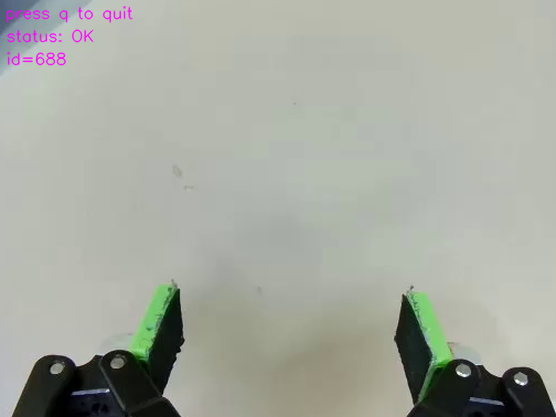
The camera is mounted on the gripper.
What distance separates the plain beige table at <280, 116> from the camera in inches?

9.7

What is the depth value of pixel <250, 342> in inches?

9.4

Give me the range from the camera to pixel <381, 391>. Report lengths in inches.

8.9

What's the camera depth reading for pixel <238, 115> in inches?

9.8

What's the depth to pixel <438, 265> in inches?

9.0

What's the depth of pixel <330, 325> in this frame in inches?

9.2

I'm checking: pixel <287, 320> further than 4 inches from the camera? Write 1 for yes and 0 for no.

1

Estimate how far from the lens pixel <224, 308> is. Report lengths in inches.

9.5

